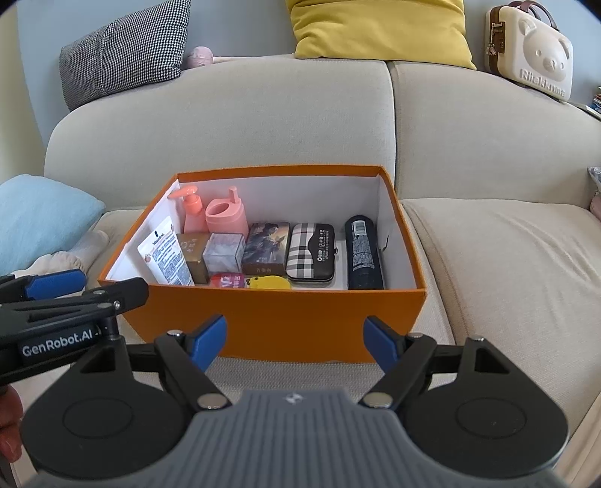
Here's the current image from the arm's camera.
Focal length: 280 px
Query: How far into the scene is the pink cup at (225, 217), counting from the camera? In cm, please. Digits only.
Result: 36.4
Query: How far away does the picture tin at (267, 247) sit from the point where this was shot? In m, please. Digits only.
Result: 0.381
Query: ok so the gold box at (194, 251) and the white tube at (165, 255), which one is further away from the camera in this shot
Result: gold box
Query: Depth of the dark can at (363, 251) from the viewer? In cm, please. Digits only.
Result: 34.7
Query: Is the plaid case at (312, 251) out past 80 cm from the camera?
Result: no
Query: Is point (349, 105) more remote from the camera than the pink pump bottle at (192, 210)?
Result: yes
